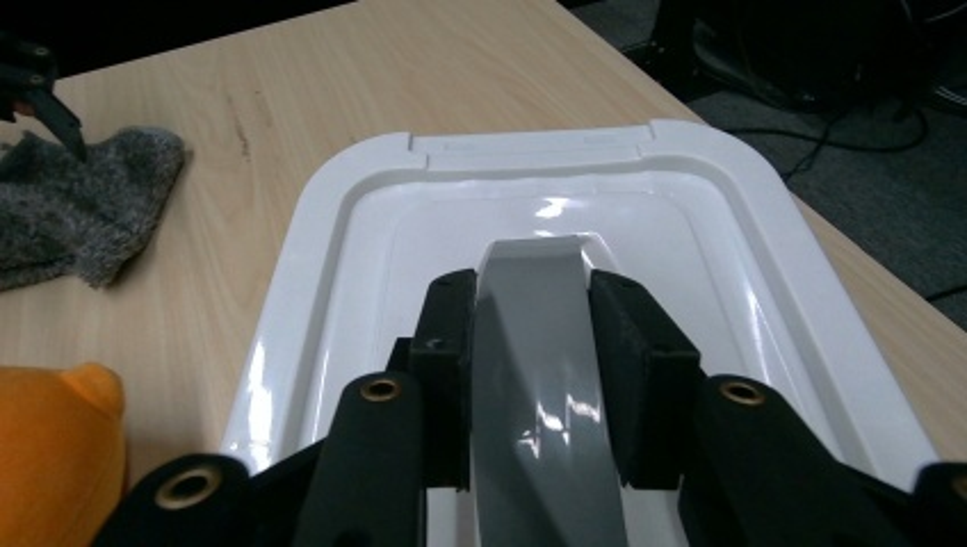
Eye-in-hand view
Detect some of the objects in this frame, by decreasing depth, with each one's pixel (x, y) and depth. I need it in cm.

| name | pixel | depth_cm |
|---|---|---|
| dark gray cloth | [60, 215] | 30.6 |
| orange plush toy | [62, 441] | 19.4 |

